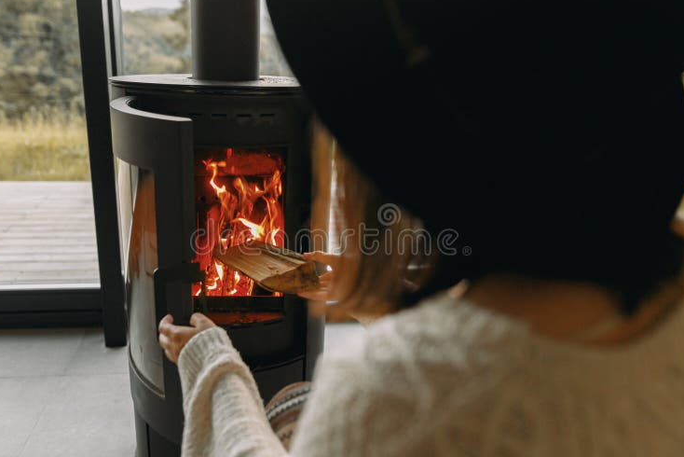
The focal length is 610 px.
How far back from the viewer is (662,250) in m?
0.53

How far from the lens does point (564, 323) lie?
1.54ft

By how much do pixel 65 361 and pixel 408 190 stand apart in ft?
6.76

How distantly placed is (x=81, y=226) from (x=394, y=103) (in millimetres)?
2255

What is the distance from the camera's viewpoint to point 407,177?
0.49 meters

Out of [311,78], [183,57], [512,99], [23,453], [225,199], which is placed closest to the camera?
[512,99]

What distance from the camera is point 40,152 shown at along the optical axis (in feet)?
7.42

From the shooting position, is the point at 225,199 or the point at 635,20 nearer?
the point at 635,20

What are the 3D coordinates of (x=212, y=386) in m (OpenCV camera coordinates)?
(-0.18, 0.22, 0.85)

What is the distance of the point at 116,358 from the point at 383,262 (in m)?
1.89

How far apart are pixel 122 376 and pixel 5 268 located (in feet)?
2.48

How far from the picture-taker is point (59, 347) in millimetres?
2277

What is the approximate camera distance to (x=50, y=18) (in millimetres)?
2104

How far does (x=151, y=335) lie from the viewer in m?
1.42

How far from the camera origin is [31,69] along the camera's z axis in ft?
7.09

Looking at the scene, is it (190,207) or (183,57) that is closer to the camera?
(190,207)

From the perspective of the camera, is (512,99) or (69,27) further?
(69,27)

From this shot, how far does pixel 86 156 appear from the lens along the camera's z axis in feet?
7.31

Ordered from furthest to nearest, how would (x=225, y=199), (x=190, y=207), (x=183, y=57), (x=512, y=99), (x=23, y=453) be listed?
(x=183, y=57) → (x=23, y=453) → (x=225, y=199) → (x=190, y=207) → (x=512, y=99)

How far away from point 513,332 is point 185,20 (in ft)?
6.30

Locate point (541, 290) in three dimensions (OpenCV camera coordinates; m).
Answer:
(0.16, 0.05, 0.48)

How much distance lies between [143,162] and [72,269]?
4.89 ft

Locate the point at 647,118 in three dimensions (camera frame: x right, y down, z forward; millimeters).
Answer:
(239, -86, 480)
